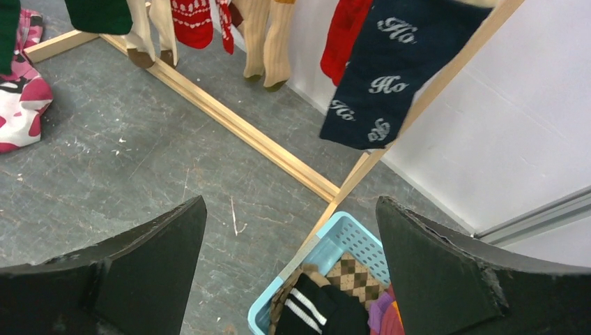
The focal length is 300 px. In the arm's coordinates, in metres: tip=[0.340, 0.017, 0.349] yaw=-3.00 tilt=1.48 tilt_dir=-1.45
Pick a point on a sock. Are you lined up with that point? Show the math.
Sock: pixel (276, 54)
Going straight down, the gripper lands at: (222, 308)
Offset right in the image ≈ 0.027 m
Offset up in the image ≈ 0.393 m
Image right, in the arm's axes = (cos(yaw), sin(yaw)) = (cos(-3.00), sin(-3.00)) = (-0.990, -0.141)
Image up, in the arm's axes = (-sin(yaw), cos(yaw)) = (0.141, -0.990)
Move = offset right · image right + offset up · image up = 0.027 · (-0.990, -0.141) + 0.393 · (0.141, -0.990) = (0.029, -0.393) m
Target = tip + move = (0.340, 0.017) + (0.029, -0.393) = (0.369, -0.376) m
Length of the move = √(0.029² + (-0.393)²) = 0.394 m
Lined up (within 0.02 m)? 0.394 ≥ 0.02, so no
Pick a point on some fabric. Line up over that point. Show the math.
Fabric: pixel (415, 33)
Going straight down, the gripper lands at: (222, 308)
Offset right in the image ≈ 0.093 m
Offset up in the image ≈ 0.149 m
Image right, in the arm's axes = (cos(yaw), sin(yaw)) = (cos(-3.00), sin(-3.00)) = (-0.990, -0.141)
Image up, in the arm's axes = (-sin(yaw), cos(yaw)) = (0.141, -0.990)
Move = offset right · image right + offset up · image up = 0.093 · (-0.990, -0.141) + 0.149 · (0.141, -0.990) = (-0.071, -0.161) m
Target = tip + move = (0.340, 0.017) + (-0.071, -0.161) = (0.269, -0.144) m
Length of the move = √((-0.071)² + (-0.161)²) = 0.176 m
Lined up already (within 0.02 m)? 0.176 ≥ 0.02, so no
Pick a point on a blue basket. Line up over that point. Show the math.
Blue basket: pixel (343, 235)
Going straight down, the gripper lands at: (222, 308)
Offset right in the image ≈ 0.174 m
Offset up in the image ≈ 0.111 m
Image right, in the arm's axes = (cos(yaw), sin(yaw)) = (cos(-3.00), sin(-3.00)) = (-0.990, -0.141)
Image up, in the arm's axes = (-sin(yaw), cos(yaw)) = (0.141, -0.990)
Move = offset right · image right + offset up · image up = 0.174 · (-0.990, -0.141) + 0.111 · (0.141, -0.990) = (-0.157, -0.134) m
Target = tip + move = (0.340, 0.017) + (-0.157, -0.134) = (0.183, -0.117) m
Length of the move = √((-0.157)² + (-0.134)²) = 0.206 m
Lined up already (within 0.02 m)? 0.206 ≥ 0.02, so no
